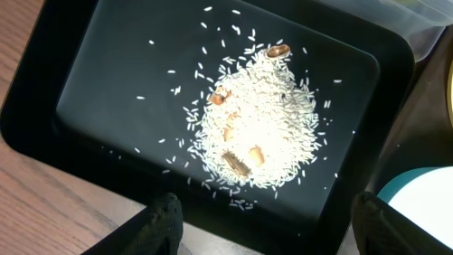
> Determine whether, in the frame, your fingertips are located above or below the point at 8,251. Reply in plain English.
In the frame, the fingertips are above the point at 8,251.
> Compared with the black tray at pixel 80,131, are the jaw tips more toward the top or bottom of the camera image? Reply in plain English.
The jaw tips are closer to the bottom edge than the black tray at pixel 80,131.
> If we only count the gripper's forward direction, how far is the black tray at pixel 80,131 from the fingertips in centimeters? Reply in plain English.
Something like 14.7 centimetres.
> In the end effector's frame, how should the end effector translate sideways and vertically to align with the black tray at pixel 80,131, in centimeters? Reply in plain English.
It's 16.1 centimetres to the left and 6.1 centimetres down in the gripper's frame.
